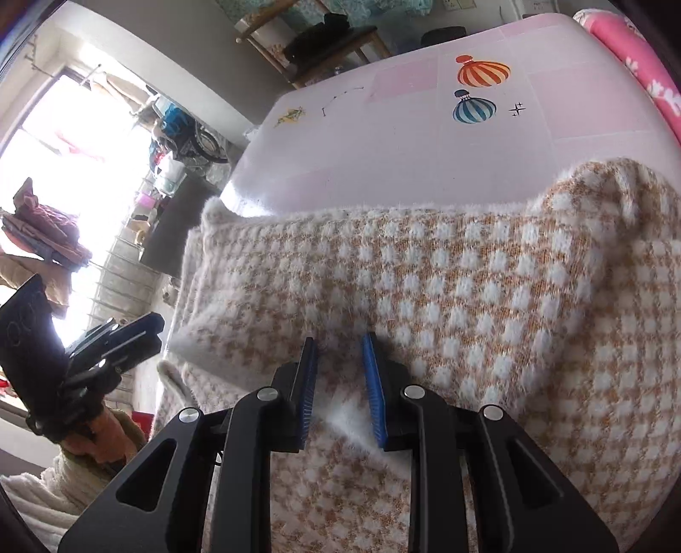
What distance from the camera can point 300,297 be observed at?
0.138 metres

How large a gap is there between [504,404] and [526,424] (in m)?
0.014

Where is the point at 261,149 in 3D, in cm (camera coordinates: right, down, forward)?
(-12.1, -21.0, 36.6)

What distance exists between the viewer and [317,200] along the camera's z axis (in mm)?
237

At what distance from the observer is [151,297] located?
2020 millimetres

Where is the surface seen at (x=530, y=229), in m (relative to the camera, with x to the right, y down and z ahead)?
(0.075, -0.020, 0.080)

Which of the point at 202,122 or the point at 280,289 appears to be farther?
the point at 202,122

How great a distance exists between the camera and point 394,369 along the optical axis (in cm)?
9.3

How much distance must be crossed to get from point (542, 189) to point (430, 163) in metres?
0.088

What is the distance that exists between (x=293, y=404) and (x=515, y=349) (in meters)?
0.077

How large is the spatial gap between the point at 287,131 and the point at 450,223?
33.4 centimetres

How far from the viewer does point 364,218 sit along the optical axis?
0.135m

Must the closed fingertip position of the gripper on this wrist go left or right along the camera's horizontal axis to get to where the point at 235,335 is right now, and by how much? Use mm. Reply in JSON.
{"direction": "left", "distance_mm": 62}

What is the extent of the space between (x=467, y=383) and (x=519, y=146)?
0.536 feet

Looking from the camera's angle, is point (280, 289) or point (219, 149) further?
point (219, 149)

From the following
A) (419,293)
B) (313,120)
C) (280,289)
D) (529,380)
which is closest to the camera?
(529,380)

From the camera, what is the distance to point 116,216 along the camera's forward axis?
1.717m

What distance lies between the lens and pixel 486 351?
8.2cm

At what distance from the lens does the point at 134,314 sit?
6.222 ft

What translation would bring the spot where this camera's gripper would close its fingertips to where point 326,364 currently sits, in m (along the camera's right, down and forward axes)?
(-0.007, 0.004, -0.005)

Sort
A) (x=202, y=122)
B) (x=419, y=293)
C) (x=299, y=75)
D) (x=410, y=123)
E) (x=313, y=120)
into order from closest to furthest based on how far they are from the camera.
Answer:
(x=419, y=293)
(x=410, y=123)
(x=313, y=120)
(x=299, y=75)
(x=202, y=122)

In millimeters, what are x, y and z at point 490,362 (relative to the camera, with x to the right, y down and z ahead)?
(55, 29, 80)

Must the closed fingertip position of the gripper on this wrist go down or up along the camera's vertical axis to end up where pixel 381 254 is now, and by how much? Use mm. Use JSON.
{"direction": "up", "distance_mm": 50}

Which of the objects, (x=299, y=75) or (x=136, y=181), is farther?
(x=136, y=181)

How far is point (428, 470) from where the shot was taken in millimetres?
48

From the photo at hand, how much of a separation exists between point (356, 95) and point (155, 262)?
4.524 ft

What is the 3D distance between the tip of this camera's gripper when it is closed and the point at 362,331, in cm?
2.0
